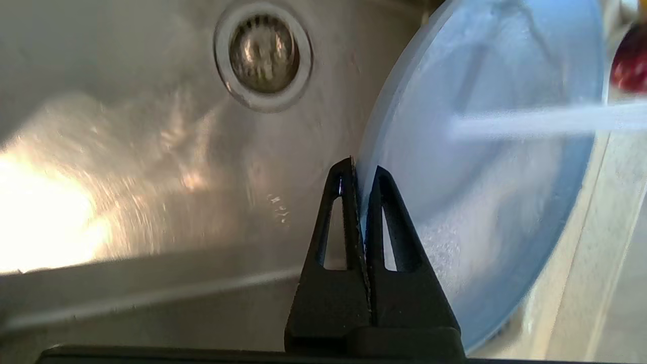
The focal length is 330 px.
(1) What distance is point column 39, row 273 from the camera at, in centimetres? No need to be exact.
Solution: 30
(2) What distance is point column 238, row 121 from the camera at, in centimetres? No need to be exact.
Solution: 38
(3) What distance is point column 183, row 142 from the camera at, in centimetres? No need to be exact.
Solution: 35
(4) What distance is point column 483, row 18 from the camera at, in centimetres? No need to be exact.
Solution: 15
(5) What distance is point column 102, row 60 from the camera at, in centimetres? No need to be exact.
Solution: 30
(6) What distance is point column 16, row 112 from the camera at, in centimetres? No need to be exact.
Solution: 27
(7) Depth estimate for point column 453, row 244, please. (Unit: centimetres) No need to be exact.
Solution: 19
